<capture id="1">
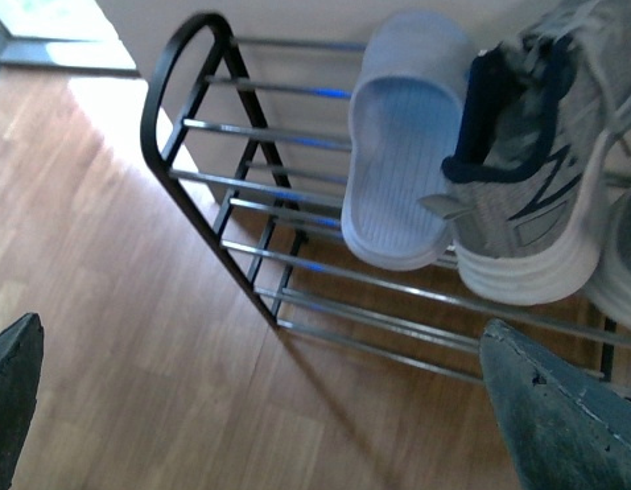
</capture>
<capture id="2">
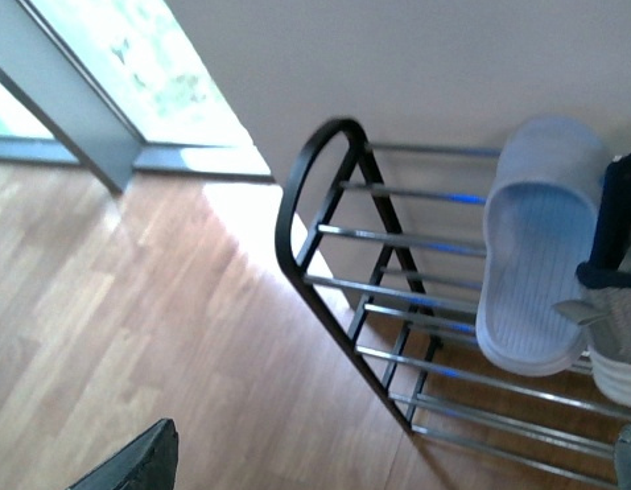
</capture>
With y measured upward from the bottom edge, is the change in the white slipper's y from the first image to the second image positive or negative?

negative

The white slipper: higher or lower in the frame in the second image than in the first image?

lower

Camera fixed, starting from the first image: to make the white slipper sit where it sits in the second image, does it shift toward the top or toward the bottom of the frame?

toward the bottom

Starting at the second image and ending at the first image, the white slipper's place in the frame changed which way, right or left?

left

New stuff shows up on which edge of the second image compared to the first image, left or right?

left

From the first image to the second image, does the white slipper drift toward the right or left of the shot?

right

